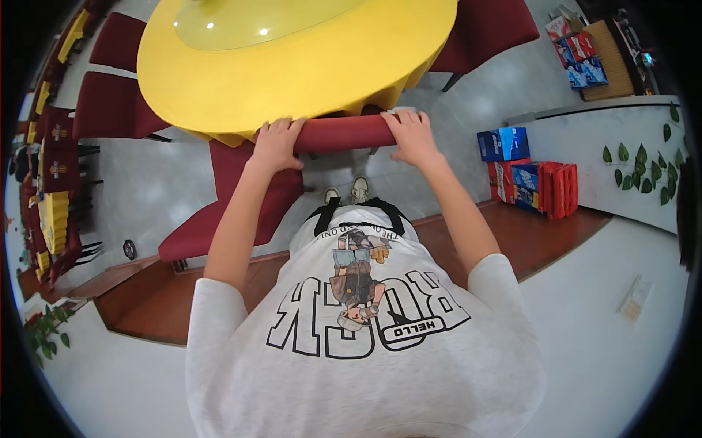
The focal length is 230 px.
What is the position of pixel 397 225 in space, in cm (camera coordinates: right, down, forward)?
(10.4, 2.4, 51.6)

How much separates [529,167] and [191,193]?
2258 mm

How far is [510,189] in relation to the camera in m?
1.25

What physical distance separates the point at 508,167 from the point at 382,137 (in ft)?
4.05

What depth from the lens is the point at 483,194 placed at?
5.039 ft

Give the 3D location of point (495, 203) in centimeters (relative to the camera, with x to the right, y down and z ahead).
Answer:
(105.5, -8.6, 142.3)

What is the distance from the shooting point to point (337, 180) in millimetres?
1438

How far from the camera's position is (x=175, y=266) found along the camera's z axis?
4.766 ft

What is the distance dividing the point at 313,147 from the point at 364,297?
34.7cm

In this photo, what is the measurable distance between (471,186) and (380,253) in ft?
4.92

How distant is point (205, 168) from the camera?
133.7cm

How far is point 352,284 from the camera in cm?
27.3

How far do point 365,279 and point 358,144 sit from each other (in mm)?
326

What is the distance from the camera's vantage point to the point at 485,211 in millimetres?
1424

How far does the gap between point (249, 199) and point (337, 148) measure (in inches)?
9.21

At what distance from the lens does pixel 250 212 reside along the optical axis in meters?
0.36

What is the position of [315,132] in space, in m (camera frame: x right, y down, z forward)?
(-0.080, -0.182, 0.465)

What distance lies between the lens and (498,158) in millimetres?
1271
